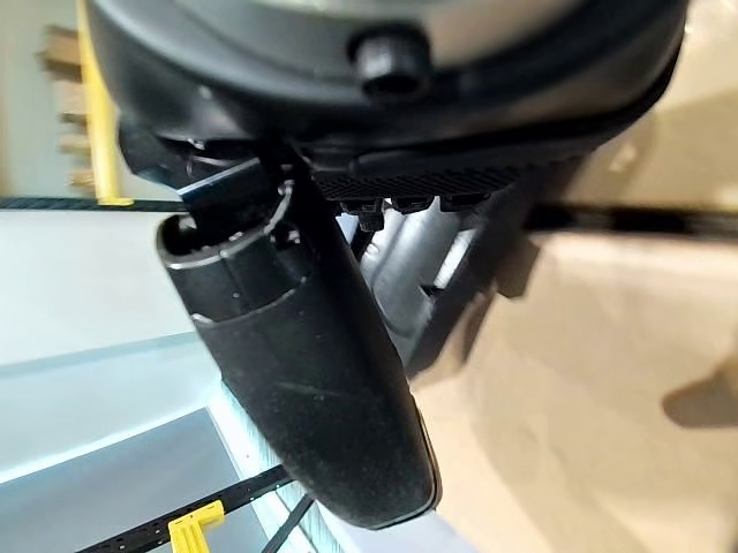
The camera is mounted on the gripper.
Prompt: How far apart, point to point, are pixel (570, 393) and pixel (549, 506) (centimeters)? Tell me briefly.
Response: Measured in 3D, the distance from pixel (570, 393) to pixel (549, 506) is 7.1 cm.

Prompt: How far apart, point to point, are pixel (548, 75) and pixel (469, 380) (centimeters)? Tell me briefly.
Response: Measured in 3D, the distance from pixel (548, 75) to pixel (469, 380) is 19.3 cm.

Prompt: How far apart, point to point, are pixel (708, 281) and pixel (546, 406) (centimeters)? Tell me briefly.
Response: Measured in 3D, the distance from pixel (708, 281) to pixel (546, 406) is 8.9 cm.

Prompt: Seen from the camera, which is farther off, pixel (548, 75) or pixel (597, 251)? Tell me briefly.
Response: From the camera's viewpoint, the farther of pixel (548, 75) and pixel (597, 251) is pixel (597, 251).

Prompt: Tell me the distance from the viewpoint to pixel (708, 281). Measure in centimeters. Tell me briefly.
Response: The depth of pixel (708, 281) is 12.9 cm.

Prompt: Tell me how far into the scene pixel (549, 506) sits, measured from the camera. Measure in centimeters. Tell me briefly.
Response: Pixel (549, 506) sits 19.1 cm from the camera.

